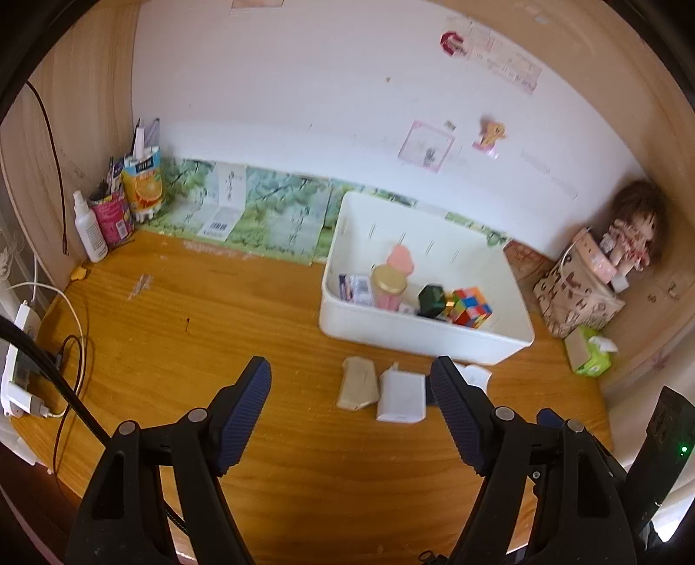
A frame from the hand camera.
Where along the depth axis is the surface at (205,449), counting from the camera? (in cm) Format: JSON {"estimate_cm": 6.2}
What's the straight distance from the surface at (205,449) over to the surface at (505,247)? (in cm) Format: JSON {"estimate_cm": 58.5}
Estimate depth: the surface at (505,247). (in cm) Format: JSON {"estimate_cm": 48.8}
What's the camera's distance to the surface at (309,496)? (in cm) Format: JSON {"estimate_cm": 21.5}
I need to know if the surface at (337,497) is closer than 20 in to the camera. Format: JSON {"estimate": true}
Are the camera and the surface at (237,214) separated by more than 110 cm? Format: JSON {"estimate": false}
